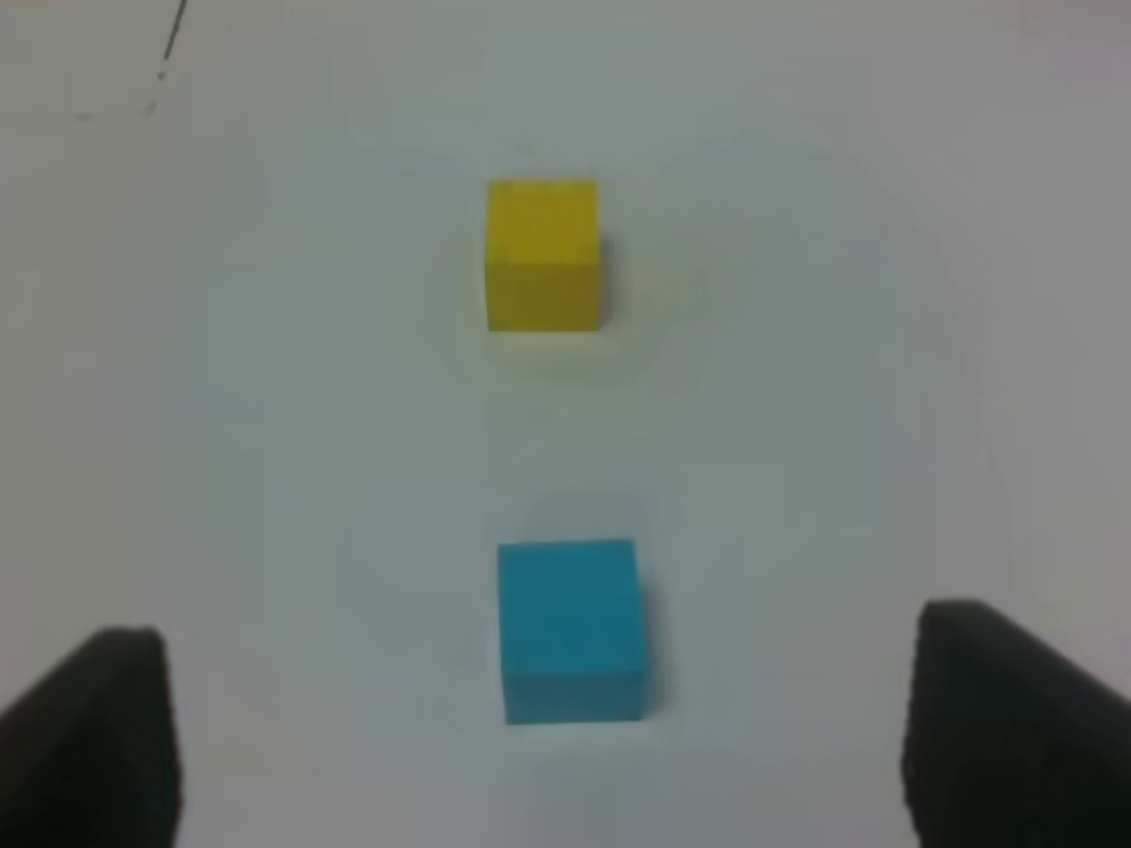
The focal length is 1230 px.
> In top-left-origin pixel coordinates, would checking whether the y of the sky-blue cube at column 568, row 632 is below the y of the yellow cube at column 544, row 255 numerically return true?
no
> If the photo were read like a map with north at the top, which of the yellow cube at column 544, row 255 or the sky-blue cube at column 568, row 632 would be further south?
the sky-blue cube
